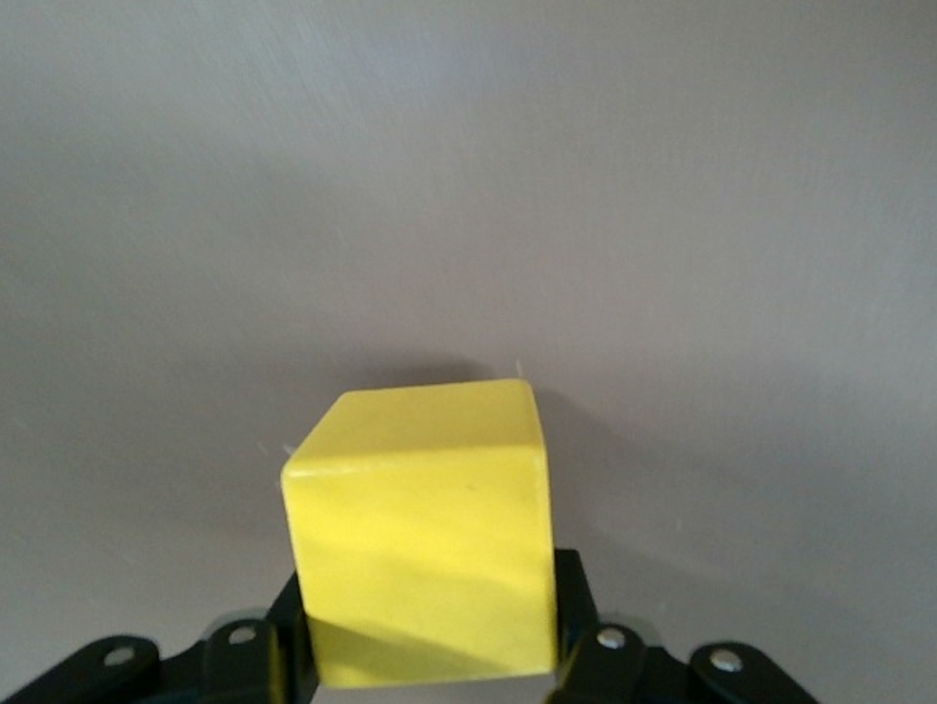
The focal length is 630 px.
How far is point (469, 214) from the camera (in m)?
0.17
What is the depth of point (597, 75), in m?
0.16
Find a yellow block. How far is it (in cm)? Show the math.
Location: (415, 489)
Edge pixels: (292, 545), (550, 524)
Span in the image = √((550 - 292)² + (545 - 524)²) = 259 px
Real span ≈ 5.0 cm
Depth = focal length · real span / span in the image = 630 · 5.0 / 259 = 12.2 cm
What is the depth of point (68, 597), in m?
0.20
